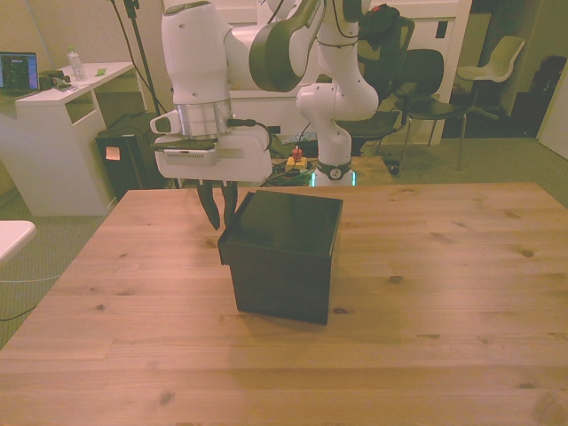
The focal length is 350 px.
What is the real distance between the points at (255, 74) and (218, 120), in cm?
8.7
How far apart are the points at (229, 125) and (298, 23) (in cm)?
18.2
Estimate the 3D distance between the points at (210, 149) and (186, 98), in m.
0.085
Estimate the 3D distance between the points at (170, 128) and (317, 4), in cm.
31.7
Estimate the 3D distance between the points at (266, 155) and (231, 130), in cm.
6.7
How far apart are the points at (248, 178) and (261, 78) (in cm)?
15.0
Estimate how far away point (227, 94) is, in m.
0.518
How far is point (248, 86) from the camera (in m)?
0.547
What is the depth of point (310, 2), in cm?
55.5
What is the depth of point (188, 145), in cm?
55.7
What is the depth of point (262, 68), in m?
0.499
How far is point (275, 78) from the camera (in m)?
0.505
